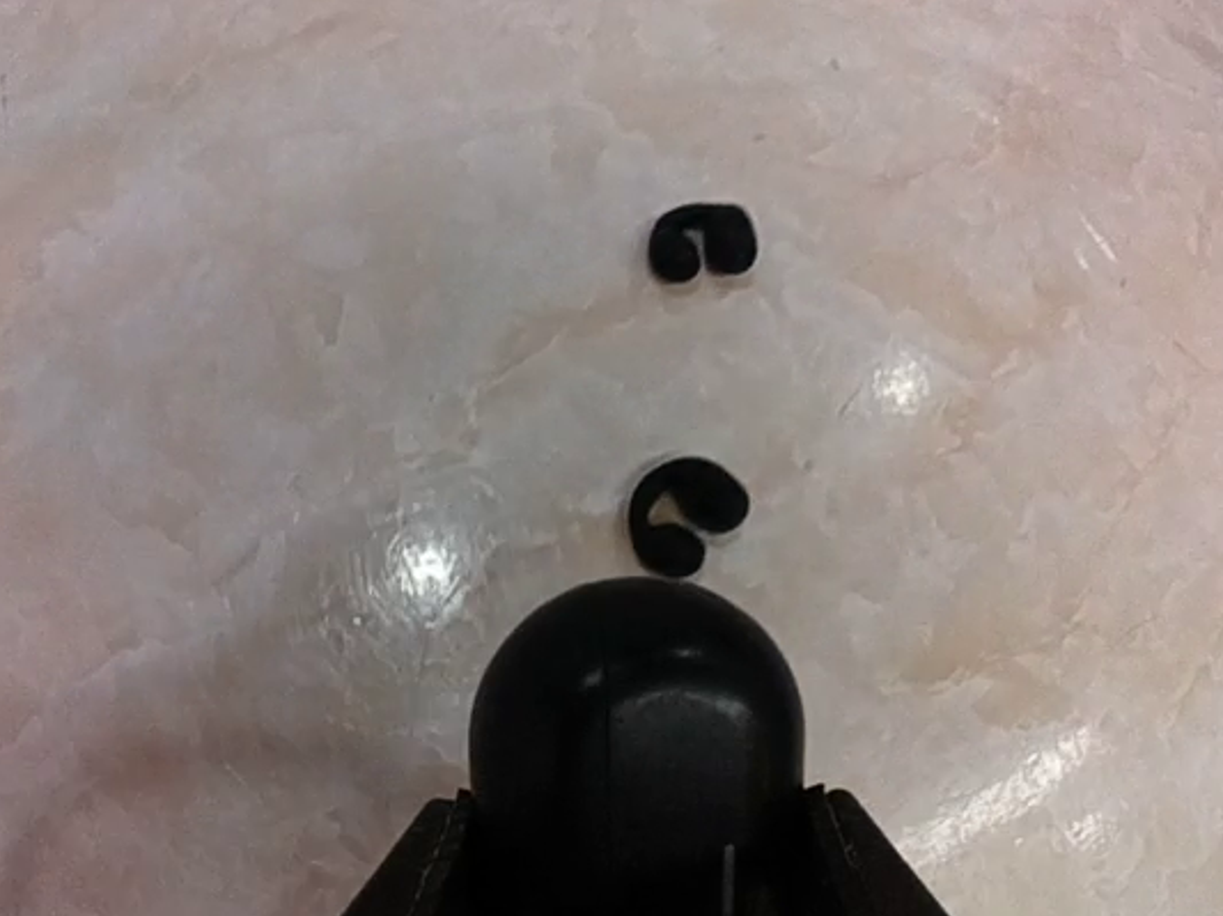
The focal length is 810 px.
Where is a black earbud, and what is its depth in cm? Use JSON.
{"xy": [707, 497], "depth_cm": 17.1}
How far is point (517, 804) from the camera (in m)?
0.081
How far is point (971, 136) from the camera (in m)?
0.230
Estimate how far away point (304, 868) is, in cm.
14.3
